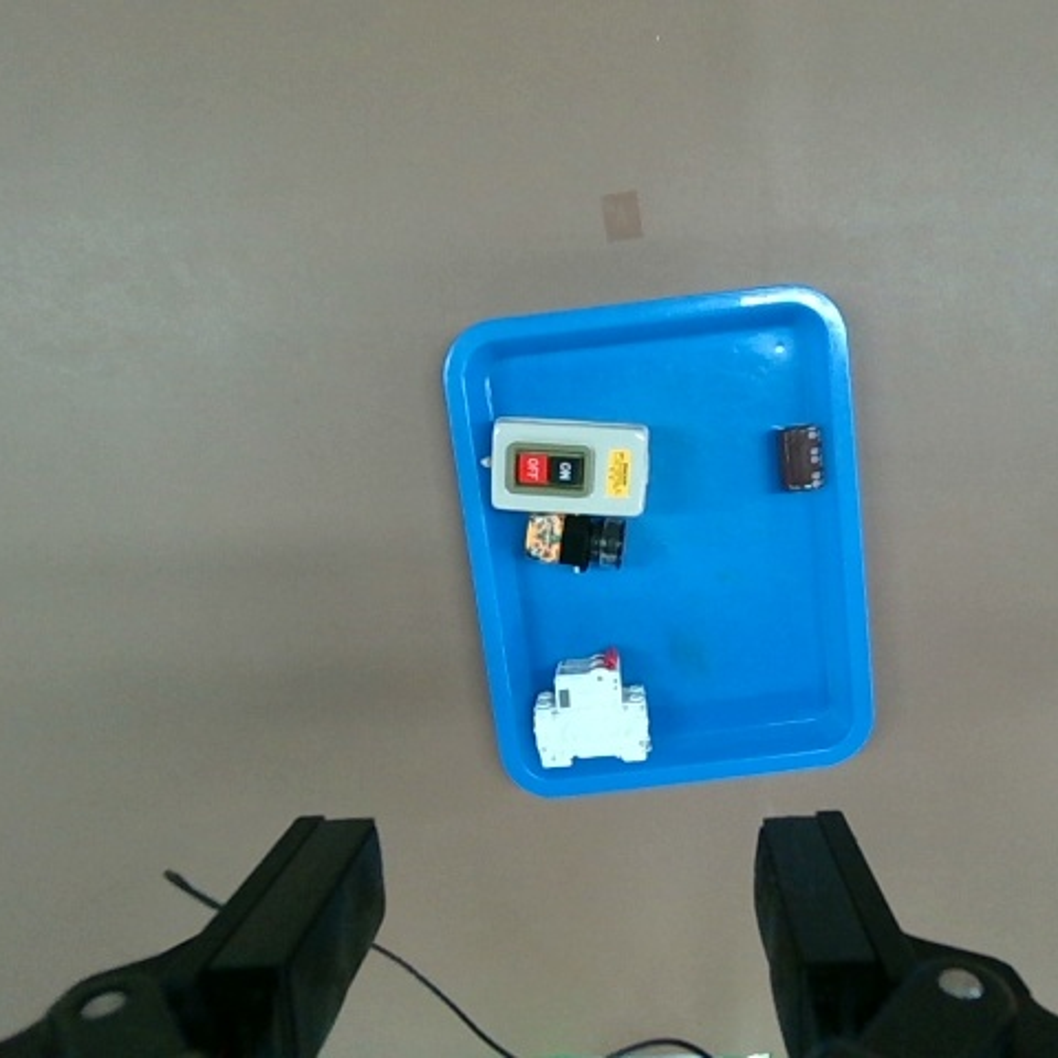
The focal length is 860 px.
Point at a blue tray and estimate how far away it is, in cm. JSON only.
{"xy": [732, 611], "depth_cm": 61.3}
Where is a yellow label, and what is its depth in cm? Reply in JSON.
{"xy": [620, 461], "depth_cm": 54.1}
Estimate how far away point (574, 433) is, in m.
0.537
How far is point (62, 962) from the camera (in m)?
0.661
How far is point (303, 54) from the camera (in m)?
0.544
